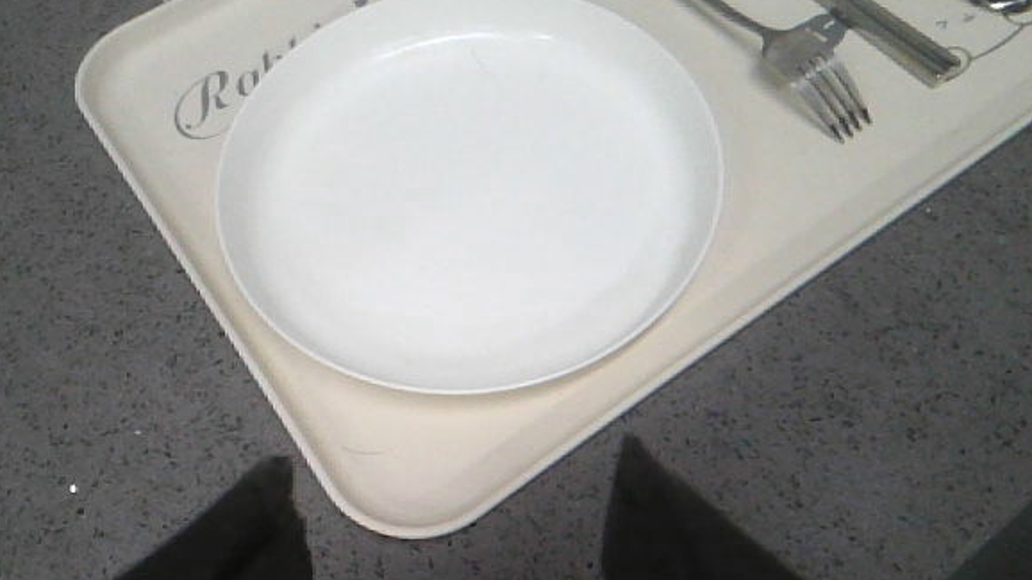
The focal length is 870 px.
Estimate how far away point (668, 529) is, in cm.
9.8
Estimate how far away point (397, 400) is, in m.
0.299
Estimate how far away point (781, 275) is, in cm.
31.0
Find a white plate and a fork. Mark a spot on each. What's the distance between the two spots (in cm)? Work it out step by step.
White plate: pixel (472, 179), depth ≈ 34.0 cm
Fork: pixel (797, 54), depth ≈ 34.1 cm
Gap across the image ≈ 13.4 cm
Depth gap = 34.1 − 34.0 = 0.1 cm
Total distance = √(gap across the image² + depth gap²) = √(13.4² + 0.1²) = 13.4 cm
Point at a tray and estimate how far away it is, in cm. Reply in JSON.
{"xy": [413, 464], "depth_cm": 28.7}
